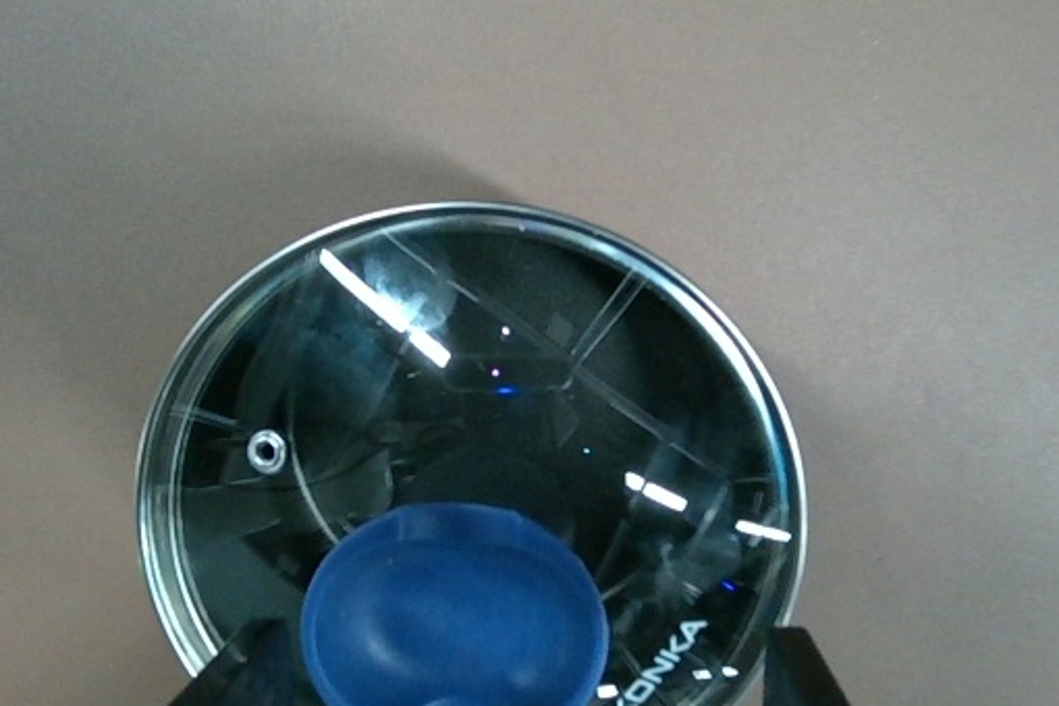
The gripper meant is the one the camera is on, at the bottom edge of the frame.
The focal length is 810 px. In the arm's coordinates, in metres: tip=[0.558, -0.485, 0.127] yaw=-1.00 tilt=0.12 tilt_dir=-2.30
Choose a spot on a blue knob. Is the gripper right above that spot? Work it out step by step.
Blue knob: at (453, 632)
Going straight down, the gripper lands at: (529, 672)
Error right in the picture: about -0.015 m
Error up in the picture: about 0.010 m
Picture right, in the arm's axes = (cos(yaw), sin(yaw)) = (cos(-1.00), sin(-1.00)) = (0.540, -0.841)
Picture up, in the arm's axes = (-sin(yaw), cos(yaw)) = (0.841, 0.540)
Move = error right * picture right + error up * picture up = -0.015 * (0.540, -0.841) + 0.010 * (0.841, 0.540) = (0.000, 0.018) m
Goal = tip + move = (0.558, -0.485) + (0.000, 0.018) = (0.558, -0.467) m
Length of the move = sqrt(0.000^2 + 0.018^2) = 0.018 m
Lined up (within 0.02 m)? 0.018 < 0.02, so yes
